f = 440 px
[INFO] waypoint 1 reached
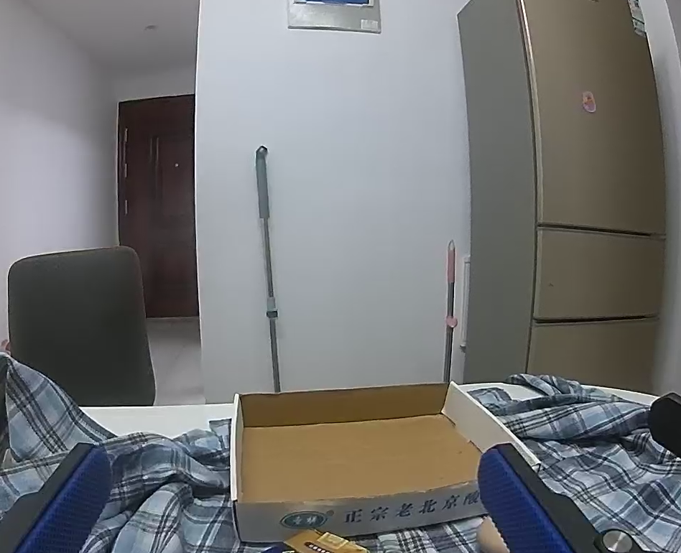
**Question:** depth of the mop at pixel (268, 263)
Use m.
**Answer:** 1.46

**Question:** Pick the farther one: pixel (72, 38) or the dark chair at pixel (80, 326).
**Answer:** pixel (72, 38)

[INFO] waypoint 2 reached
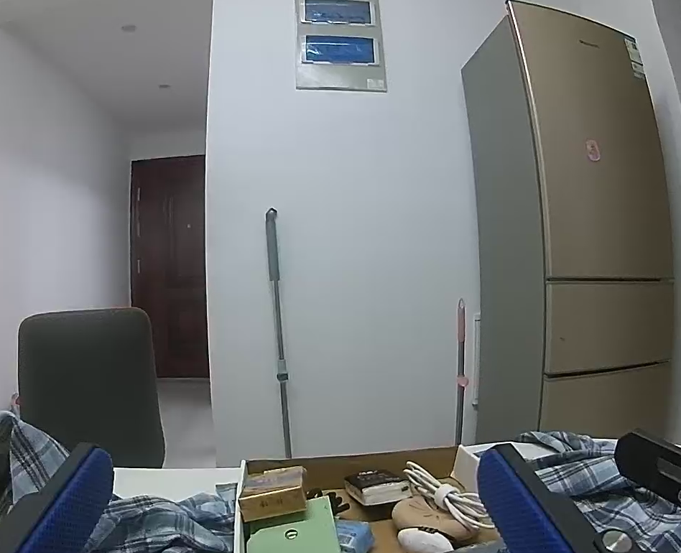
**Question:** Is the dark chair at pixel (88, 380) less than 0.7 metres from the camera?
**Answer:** no

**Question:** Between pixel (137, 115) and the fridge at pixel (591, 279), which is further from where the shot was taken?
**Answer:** pixel (137, 115)

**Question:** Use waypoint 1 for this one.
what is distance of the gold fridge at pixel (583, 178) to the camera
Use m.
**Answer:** 1.06

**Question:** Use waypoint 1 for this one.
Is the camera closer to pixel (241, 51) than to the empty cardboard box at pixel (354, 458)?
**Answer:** no

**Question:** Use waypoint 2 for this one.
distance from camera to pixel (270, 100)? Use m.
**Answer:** 1.49

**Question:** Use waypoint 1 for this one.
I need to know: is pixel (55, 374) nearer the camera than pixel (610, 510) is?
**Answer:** no

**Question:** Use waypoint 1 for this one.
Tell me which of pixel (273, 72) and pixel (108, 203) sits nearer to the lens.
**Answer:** pixel (273, 72)

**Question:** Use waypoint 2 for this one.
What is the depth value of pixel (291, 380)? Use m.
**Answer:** 1.47

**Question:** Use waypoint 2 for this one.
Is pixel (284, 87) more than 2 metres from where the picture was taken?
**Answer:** no

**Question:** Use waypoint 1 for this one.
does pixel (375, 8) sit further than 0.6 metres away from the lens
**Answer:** yes

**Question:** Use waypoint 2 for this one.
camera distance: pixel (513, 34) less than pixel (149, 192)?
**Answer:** yes

